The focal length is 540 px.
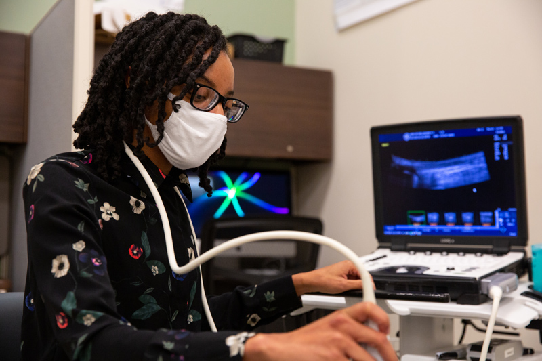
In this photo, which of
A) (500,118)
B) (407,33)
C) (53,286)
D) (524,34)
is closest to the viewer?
(53,286)

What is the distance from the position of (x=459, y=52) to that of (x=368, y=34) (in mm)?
519

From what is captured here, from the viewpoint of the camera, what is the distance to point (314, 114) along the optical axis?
2.65 m

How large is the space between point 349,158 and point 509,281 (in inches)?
58.8

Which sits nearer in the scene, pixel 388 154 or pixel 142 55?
pixel 142 55

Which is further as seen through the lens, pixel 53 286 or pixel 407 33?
pixel 407 33

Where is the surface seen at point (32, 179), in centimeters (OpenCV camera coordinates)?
(-33, 0, 73)

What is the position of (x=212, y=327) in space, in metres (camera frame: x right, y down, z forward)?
(-0.10, 0.25, 0.90)

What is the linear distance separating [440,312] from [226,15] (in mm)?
2151

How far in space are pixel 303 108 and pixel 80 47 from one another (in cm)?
153

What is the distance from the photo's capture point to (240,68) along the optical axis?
245 centimetres

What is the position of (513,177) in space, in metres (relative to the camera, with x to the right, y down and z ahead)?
(0.61, -0.01, 1.35)

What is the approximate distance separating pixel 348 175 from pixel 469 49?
2.65ft

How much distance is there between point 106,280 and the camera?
2.15 feet

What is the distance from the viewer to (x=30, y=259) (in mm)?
730

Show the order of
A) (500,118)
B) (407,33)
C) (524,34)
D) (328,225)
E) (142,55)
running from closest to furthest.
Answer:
(142,55), (500,118), (524,34), (407,33), (328,225)

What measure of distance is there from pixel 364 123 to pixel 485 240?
1.20m

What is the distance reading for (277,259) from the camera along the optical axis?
2.18 m

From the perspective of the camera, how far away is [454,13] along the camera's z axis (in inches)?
82.9

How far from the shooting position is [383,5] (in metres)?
2.40

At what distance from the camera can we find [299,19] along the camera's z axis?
2.95m

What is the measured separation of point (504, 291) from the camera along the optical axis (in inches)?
43.5

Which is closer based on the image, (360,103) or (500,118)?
(500,118)
